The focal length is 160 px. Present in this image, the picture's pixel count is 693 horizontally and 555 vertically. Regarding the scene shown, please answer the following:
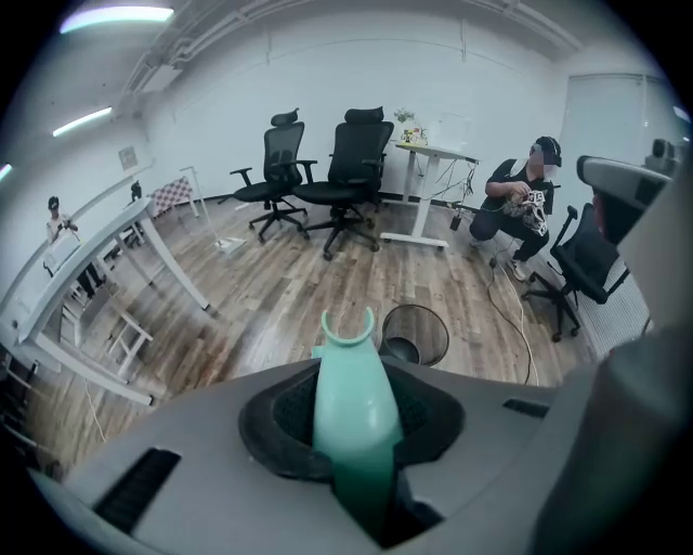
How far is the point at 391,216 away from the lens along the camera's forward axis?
178.1cm

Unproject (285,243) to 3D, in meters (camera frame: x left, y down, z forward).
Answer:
(0.560, -0.309, 1.405)

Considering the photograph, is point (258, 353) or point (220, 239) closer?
point (258, 353)

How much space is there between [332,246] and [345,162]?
73.8 cm

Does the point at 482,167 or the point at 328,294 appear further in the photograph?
the point at 482,167

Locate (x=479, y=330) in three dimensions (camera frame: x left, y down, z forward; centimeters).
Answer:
(-76.5, 30.6, 77.4)

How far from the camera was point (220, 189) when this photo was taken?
2652 millimetres

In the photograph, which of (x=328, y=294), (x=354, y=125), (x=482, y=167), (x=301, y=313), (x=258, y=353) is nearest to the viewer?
(x=258, y=353)

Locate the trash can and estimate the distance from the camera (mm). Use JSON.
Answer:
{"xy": [417, 335], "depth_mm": 749}

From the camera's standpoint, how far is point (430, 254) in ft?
4.182

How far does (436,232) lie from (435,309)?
101.8cm

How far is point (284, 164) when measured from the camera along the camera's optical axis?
1077 millimetres

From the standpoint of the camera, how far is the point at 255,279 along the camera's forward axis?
1.091 meters

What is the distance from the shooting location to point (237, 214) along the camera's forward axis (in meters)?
2.051

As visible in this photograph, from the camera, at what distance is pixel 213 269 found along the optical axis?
3.904 feet

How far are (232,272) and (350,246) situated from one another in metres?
0.990

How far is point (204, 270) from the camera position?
3.881 ft

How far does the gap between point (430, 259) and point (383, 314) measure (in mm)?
675
